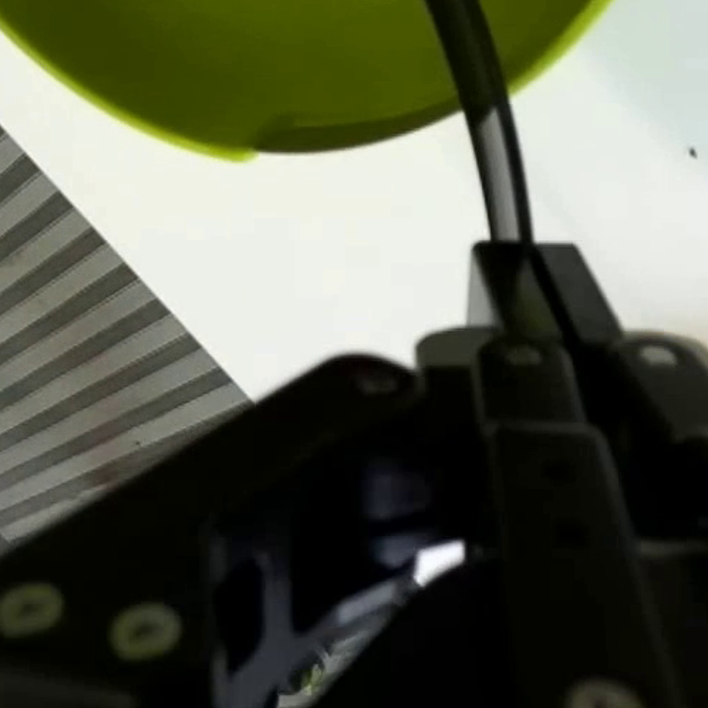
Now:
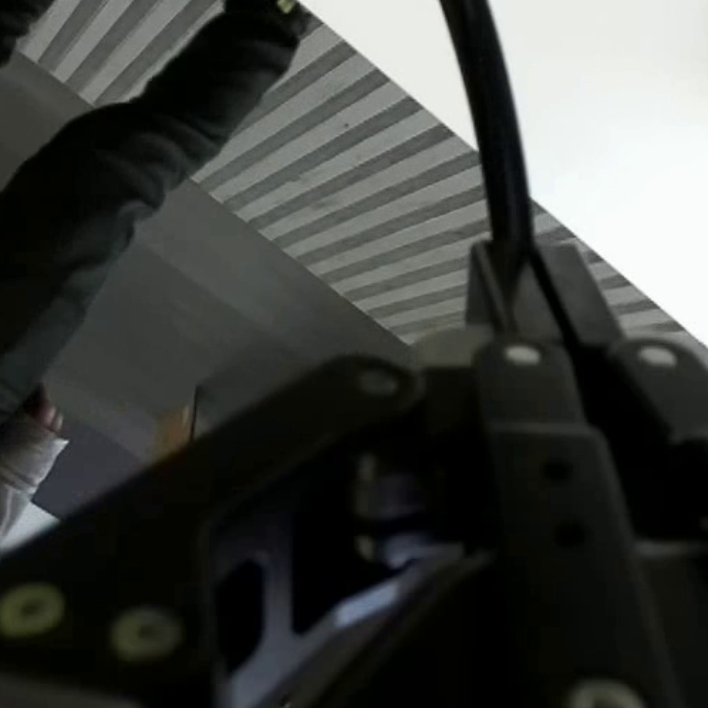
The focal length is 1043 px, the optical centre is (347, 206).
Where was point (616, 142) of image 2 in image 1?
hidden
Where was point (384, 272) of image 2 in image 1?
hidden
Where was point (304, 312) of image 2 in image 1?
hidden
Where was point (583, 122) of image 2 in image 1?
hidden
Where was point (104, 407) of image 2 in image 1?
out of view
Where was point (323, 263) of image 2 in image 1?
hidden
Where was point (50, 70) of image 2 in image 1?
out of view
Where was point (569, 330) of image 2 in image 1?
on the gripper
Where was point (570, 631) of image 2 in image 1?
on the gripper
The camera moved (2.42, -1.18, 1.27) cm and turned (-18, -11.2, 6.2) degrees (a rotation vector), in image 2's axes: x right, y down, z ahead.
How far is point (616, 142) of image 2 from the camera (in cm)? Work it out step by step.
Match in image 1: hidden, so can't triangulate
Depth ≈ 37.5 cm
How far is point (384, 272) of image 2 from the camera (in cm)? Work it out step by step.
Match in image 1: hidden, so can't triangulate
Depth ≈ 241.1 cm
